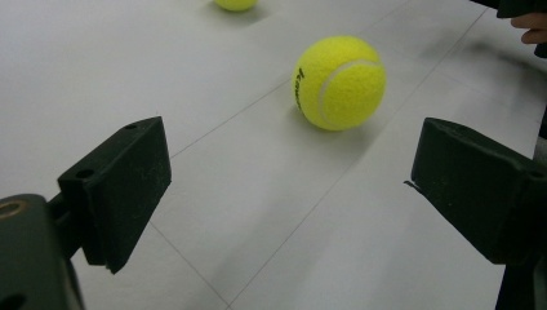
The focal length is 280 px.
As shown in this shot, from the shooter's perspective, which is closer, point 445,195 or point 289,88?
point 445,195

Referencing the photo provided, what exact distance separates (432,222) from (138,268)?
0.176m

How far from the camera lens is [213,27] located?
298 mm

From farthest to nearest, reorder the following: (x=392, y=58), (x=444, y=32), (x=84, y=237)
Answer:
(x=444, y=32) > (x=392, y=58) > (x=84, y=237)

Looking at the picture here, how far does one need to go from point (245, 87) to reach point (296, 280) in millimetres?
162

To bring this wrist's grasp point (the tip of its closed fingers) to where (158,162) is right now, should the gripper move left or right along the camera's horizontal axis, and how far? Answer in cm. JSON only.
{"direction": "left", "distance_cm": 4.2}

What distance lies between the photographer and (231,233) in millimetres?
157

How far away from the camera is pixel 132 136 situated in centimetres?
8.0

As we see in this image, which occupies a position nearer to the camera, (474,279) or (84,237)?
(84,237)

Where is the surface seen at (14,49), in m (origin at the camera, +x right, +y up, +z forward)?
(-0.214, 0.087, 0.231)

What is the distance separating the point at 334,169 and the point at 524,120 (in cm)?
21.4

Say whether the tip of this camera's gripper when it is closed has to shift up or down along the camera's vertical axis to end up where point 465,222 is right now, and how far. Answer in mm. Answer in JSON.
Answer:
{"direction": "down", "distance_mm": 23}

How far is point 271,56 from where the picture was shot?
278mm

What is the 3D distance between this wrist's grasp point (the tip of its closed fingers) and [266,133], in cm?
10.4

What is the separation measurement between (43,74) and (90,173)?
0.216 metres

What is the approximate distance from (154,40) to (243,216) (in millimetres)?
204

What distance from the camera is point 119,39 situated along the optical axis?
10.29 inches

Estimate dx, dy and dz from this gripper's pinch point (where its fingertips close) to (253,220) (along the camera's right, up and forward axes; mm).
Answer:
(-16, -43, 56)

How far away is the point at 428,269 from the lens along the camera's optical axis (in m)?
0.160

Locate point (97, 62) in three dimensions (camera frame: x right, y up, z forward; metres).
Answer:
(-0.149, 0.078, 0.235)

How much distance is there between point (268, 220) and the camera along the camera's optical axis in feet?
0.543

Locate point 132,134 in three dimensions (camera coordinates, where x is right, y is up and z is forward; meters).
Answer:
(-0.041, 0.006, 0.081)

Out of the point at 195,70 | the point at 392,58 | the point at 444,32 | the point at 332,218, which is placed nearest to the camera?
the point at 332,218

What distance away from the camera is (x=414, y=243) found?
0.169 metres

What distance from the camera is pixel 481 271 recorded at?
163 mm

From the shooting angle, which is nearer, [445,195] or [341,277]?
[445,195]
